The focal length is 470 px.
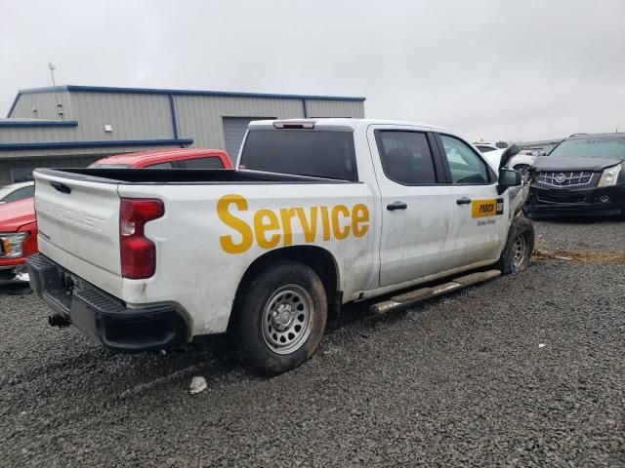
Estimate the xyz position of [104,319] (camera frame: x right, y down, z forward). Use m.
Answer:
(-1.17, 0.48, 2.64)

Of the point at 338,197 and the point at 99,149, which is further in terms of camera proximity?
the point at 99,149

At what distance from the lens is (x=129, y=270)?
2.63 m

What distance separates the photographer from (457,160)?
479 centimetres

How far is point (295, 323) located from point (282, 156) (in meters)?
1.74

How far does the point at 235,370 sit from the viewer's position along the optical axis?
3516mm

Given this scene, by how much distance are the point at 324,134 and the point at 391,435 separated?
8.26 ft

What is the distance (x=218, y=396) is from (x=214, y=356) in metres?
0.61

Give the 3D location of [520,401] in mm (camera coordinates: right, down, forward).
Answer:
(1338, 1075, 3002)

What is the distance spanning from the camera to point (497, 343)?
152 inches

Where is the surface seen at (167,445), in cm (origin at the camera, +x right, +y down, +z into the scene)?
(-82, 119, 264)

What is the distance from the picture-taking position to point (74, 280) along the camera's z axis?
3.20m

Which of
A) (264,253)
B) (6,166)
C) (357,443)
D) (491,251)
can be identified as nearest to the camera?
(357,443)

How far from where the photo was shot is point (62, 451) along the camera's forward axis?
2592mm

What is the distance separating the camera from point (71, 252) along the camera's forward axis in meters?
3.17

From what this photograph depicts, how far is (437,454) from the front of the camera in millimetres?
2518

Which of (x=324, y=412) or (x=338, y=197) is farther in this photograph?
(x=338, y=197)

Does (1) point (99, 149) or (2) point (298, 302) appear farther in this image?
(1) point (99, 149)

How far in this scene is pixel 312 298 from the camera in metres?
3.51

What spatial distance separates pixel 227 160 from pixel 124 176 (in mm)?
3046

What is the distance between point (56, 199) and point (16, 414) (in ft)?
4.73

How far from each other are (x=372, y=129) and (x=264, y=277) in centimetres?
169

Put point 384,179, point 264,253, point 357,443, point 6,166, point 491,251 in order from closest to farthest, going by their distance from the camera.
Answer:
point 357,443 → point 264,253 → point 384,179 → point 491,251 → point 6,166
